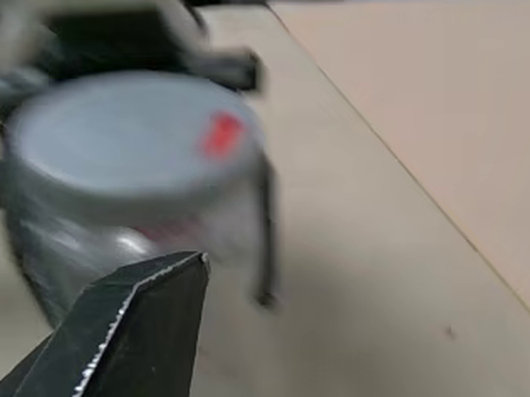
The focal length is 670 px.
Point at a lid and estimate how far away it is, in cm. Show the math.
Pixel: (111, 146)
Endpoints: (10, 148), (262, 148)
Span in pixels = 262 - 10 = 252 px
Physical span ≈ 4.7 cm
Distance = focal length × physical span / span in pixels = 670 × 4.7 / 252 = 12.5 cm
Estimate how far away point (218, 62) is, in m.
0.20
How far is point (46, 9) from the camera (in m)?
0.18
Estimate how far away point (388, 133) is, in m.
0.47
